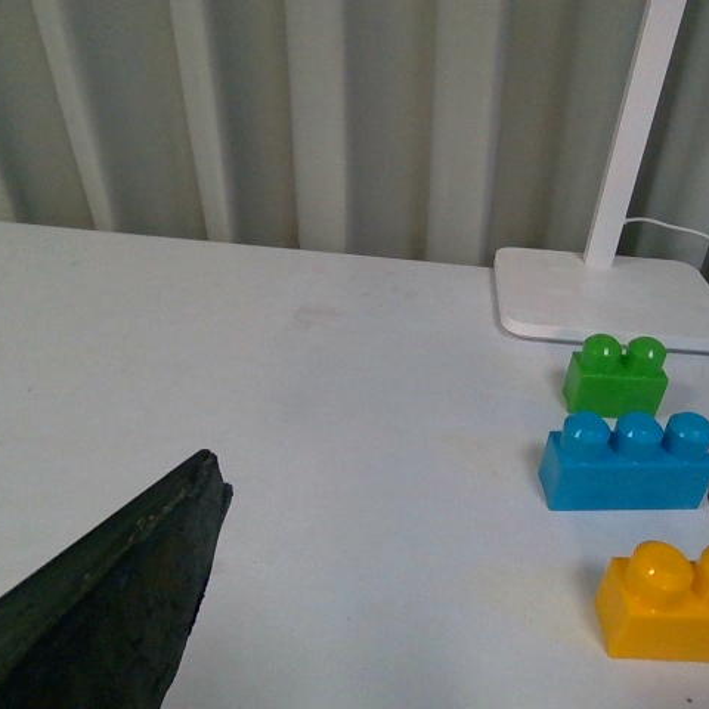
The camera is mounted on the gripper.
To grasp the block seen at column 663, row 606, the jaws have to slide right.
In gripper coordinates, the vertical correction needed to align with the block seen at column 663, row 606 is 15.2 centimeters down.
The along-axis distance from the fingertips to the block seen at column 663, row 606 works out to 8.8 centimeters.
